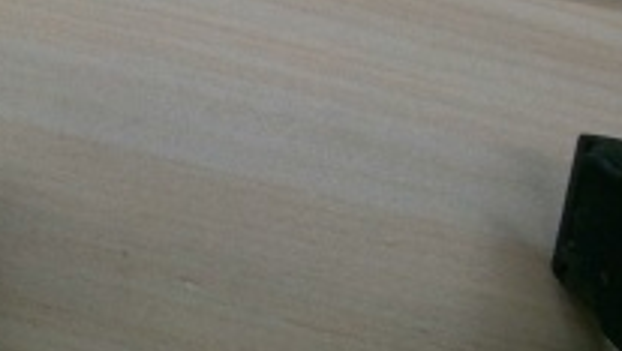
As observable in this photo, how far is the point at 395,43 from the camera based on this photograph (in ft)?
0.391

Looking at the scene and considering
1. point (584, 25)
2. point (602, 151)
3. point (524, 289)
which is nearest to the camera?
point (602, 151)

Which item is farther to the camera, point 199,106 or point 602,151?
point 199,106

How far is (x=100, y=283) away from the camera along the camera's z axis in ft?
0.308

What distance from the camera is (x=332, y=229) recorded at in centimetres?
10.4

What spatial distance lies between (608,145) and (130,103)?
0.224 ft

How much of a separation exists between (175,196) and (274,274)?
1.9cm

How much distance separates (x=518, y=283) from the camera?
107 mm

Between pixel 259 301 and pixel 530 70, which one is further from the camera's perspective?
pixel 530 70

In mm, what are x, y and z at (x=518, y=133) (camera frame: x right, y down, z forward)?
(33, -7, 117)

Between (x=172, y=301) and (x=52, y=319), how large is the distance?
0.057 feet

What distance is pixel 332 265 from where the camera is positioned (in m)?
0.102

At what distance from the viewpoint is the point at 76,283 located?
0.306ft

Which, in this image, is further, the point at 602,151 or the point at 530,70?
the point at 530,70

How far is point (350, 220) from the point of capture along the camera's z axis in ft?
0.345

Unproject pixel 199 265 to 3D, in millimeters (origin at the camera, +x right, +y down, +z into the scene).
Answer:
(-17, 13, 98)

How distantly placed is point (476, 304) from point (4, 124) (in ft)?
0.256

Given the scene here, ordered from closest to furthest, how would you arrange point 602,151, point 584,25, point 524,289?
point 602,151, point 524,289, point 584,25

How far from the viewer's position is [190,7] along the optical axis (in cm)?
11.5

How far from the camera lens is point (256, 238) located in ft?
0.332

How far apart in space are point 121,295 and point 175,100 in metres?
0.033

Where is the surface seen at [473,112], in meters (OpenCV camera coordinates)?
(0.027, -0.011, 0.117)
